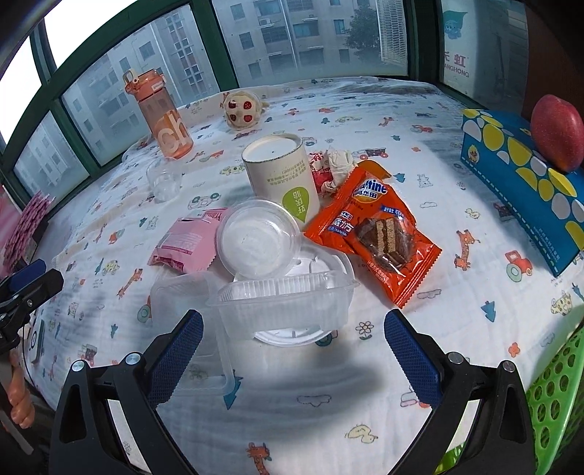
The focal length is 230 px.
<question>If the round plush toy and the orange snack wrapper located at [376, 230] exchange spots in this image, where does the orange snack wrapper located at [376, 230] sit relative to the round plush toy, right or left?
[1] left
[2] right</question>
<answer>1</answer>
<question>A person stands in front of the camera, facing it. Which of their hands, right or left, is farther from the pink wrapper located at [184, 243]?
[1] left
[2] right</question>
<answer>1</answer>
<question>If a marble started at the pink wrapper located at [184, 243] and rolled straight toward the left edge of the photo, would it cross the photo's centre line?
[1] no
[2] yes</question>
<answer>1</answer>
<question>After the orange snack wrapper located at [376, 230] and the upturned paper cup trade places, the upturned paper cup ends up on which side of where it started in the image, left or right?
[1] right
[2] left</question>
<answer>1</answer>
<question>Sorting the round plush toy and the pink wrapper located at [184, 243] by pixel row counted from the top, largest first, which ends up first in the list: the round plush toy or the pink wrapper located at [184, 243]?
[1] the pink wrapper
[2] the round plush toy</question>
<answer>1</answer>
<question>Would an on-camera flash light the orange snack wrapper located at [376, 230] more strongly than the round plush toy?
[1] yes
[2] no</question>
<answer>1</answer>
